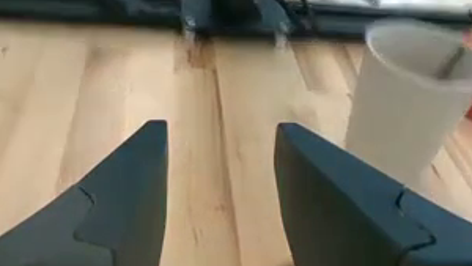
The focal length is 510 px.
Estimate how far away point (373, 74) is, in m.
0.363
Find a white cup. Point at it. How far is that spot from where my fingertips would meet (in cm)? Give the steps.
Where the fingertips would meet: at (230, 162), depth ≈ 10.9 cm
White cup: at (411, 104), depth ≈ 35.1 cm
Ahead = object depth − fingertip depth = 35.1 − 10.9 = 24.2 cm
Right of the fingertips ≈ 14.9 cm
Down from the fingertips ≈ 0.2 cm
Total distance = √(ahead² + right² + down²) = √(24.2² + 14.9² + 0.2²) = 28.4 cm
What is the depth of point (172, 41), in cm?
58.5
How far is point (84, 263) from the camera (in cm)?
5.4
